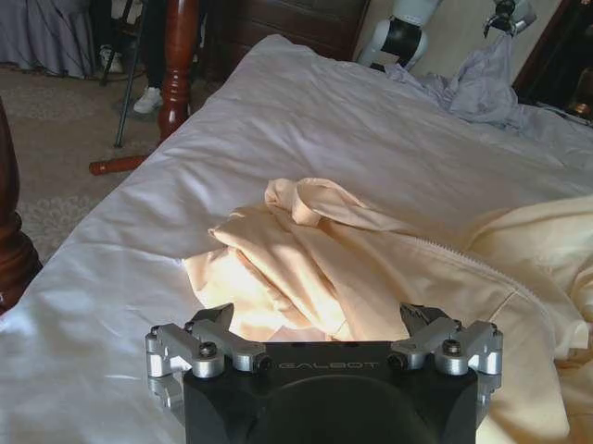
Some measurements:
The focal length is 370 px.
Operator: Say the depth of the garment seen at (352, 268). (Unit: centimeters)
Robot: about 32.2 cm
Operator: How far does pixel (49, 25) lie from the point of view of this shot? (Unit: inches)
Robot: about 80.3 in
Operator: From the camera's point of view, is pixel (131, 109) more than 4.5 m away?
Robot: no
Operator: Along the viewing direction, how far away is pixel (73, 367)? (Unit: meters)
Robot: about 0.243 m
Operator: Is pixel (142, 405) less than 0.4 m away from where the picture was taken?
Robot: yes
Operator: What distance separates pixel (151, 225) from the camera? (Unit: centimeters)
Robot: about 38.4 cm
